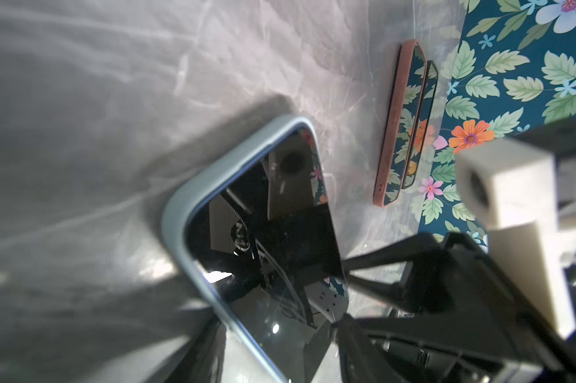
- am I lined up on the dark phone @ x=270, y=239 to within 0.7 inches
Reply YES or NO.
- NO
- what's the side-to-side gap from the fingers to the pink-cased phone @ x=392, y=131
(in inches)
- Right: 4.3 inches
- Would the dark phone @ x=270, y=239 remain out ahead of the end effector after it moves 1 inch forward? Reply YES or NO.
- NO
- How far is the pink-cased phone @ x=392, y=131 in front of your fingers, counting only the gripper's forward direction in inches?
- 6.2 inches
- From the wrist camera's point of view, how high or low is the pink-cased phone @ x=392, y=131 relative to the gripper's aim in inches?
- Up: 1.9 inches
